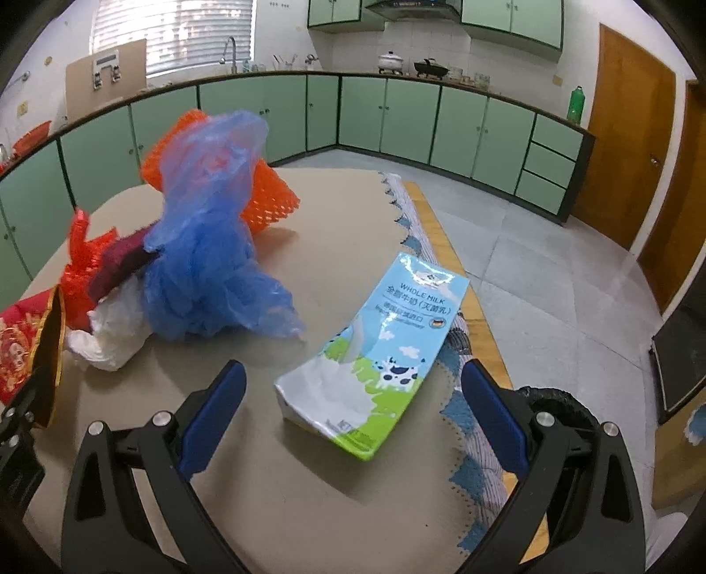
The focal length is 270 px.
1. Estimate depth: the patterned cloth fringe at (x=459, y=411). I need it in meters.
0.125
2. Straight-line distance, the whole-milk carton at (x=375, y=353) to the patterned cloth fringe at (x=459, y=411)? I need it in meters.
0.059
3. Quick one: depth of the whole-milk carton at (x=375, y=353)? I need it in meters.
0.117
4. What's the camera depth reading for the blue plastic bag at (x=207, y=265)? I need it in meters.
0.114
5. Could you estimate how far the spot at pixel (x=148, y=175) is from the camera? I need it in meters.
0.119
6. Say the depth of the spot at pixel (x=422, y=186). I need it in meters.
1.686
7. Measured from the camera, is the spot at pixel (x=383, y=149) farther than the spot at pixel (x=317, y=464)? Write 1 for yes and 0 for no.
1
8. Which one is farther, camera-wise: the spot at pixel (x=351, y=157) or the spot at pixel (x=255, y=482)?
spot at pixel (x=351, y=157)
